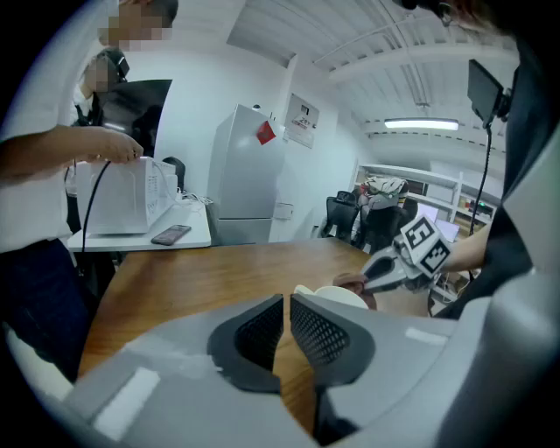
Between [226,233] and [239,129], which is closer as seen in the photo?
[239,129]

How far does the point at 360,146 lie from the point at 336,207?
162.7 centimetres

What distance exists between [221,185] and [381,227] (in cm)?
129.9

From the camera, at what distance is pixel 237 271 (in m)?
0.340

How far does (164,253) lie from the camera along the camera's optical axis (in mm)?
317

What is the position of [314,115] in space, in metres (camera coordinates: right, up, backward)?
(0.421, 1.443, -1.393)

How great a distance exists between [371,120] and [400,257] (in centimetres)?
320.0

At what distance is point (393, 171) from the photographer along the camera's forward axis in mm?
1911

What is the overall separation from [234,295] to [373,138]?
372.7 centimetres

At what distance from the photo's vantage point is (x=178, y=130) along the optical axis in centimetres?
88.1

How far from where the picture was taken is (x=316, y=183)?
1.798 meters

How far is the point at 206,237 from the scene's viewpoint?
43.5 cm

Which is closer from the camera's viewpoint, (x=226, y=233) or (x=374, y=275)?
(x=374, y=275)

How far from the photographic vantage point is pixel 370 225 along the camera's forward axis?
3.432 ft

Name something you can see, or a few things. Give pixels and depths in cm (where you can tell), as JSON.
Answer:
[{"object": "phone", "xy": [170, 233], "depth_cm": 38.2}, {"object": "white box", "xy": [128, 196]}, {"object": "cloth", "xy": [354, 281], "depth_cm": 23.4}]

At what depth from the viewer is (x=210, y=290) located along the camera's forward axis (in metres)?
0.253

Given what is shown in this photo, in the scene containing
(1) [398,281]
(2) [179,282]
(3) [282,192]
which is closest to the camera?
(1) [398,281]

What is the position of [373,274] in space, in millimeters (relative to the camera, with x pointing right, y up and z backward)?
(208, -111, -257)
